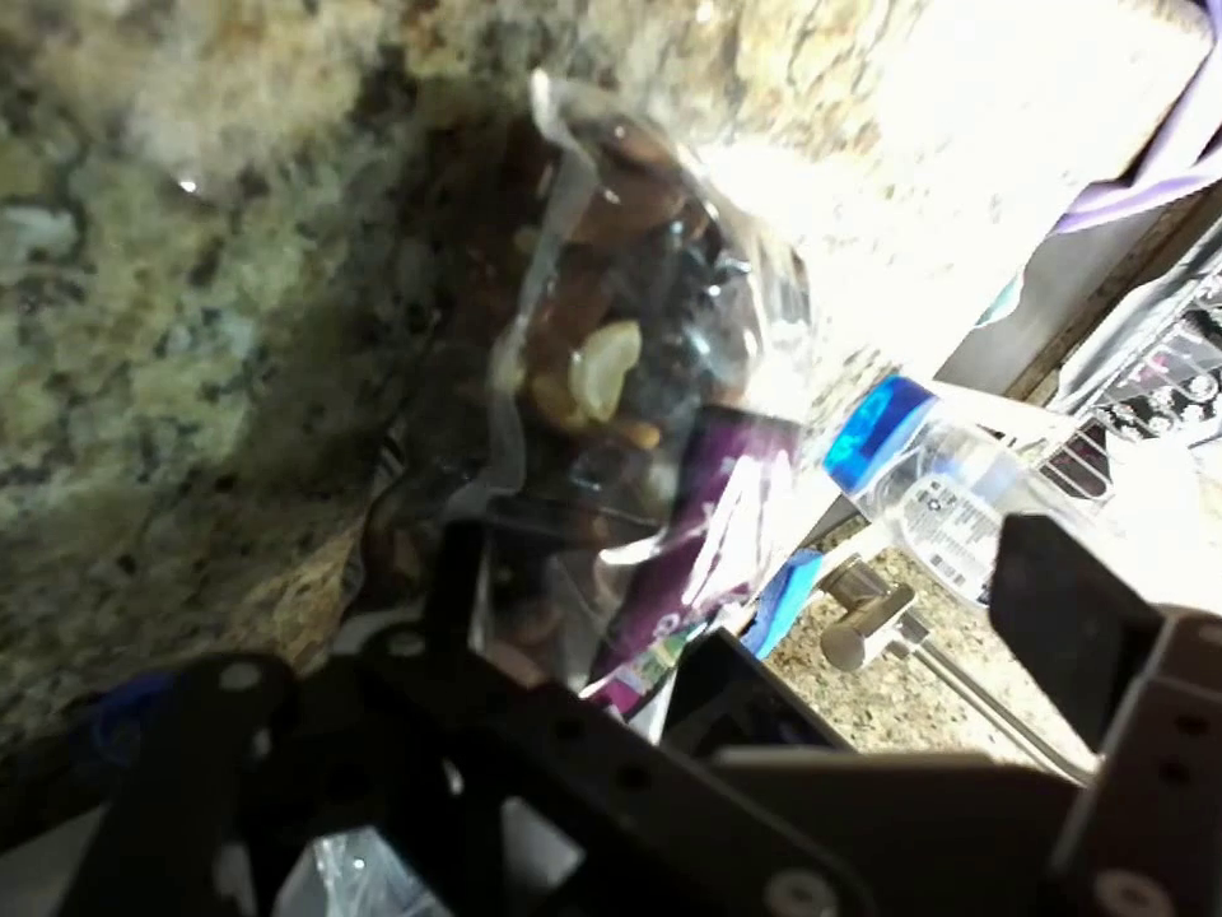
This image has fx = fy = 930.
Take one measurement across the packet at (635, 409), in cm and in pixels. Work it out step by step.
Real size ≈ 7.5 cm
Endpoints: (432, 345), (798, 461)
Apparent size = sqrt((798 - 432)^2 + (461 - 345)^2) = 384 px
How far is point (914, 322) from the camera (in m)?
0.452
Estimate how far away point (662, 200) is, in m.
0.149
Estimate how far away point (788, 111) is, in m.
0.225
